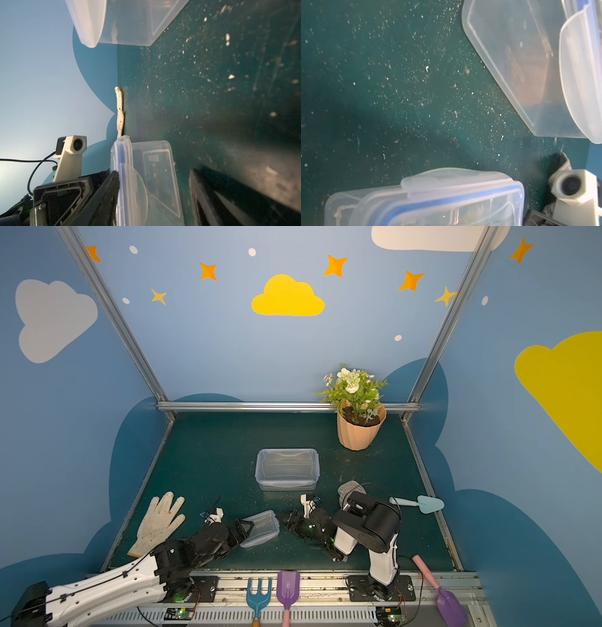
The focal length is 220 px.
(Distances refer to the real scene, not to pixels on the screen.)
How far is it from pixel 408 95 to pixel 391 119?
21mm

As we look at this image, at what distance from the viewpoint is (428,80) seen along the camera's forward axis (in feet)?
0.548

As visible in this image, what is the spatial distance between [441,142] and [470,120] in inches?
1.71

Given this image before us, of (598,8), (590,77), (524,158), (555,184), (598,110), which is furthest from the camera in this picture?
(524,158)

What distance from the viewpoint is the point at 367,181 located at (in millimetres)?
119

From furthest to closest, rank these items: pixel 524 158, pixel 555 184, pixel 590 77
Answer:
pixel 524 158, pixel 555 184, pixel 590 77

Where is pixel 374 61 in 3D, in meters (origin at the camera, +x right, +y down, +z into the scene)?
(-0.046, -0.028, 0.130)

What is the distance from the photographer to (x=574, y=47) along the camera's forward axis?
18.0cm

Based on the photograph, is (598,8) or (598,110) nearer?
(598,8)

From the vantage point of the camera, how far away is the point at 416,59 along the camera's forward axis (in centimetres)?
15.7

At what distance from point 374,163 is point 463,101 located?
10.3cm

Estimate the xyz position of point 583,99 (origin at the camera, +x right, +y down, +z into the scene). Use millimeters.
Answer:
(113, -8, 223)

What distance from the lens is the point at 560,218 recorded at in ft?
0.795

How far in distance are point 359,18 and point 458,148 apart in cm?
11.8

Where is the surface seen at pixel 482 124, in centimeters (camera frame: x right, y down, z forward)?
(2.8, 1.3, 22.7)

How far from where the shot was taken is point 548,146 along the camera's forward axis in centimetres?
40.0

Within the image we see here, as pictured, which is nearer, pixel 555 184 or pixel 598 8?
pixel 598 8

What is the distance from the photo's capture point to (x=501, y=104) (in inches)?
10.29

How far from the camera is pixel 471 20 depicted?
0.694 feet

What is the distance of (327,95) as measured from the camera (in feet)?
0.344

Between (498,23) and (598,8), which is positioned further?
(498,23)

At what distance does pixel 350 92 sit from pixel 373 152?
0.035m

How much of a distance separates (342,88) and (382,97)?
0.026 meters
